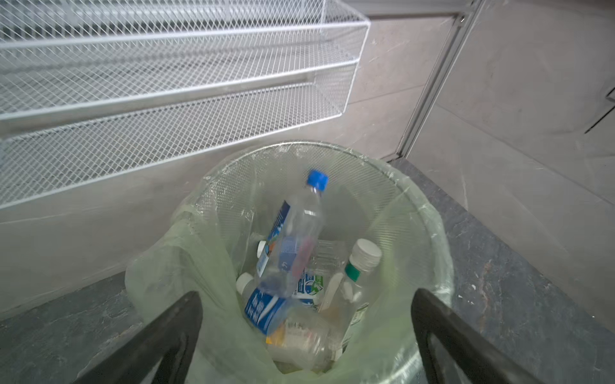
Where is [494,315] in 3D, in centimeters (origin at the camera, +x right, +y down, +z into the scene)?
(38.4, 25.8, 44.4)

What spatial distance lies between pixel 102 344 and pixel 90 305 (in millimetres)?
77

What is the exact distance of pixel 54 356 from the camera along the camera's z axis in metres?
0.35

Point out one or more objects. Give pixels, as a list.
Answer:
- blue-capped bottle [292, 239]

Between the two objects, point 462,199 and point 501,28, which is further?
point 462,199

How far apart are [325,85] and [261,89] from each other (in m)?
0.11

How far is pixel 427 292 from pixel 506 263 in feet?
2.08

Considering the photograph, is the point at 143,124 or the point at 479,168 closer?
the point at 143,124

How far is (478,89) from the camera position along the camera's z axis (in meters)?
0.56

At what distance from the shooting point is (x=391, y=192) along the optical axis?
0.28 m

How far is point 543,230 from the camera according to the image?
538mm

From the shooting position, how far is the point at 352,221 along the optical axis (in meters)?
0.35

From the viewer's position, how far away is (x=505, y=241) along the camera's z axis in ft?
1.91

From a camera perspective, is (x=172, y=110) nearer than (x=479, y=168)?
Yes

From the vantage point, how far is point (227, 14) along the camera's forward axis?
0.891 feet

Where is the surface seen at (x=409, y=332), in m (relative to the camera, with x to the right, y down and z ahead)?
(0.082, 0.115, 0.175)

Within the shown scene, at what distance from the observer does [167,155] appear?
25.2 cm

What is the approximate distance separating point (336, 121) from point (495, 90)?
0.40 meters
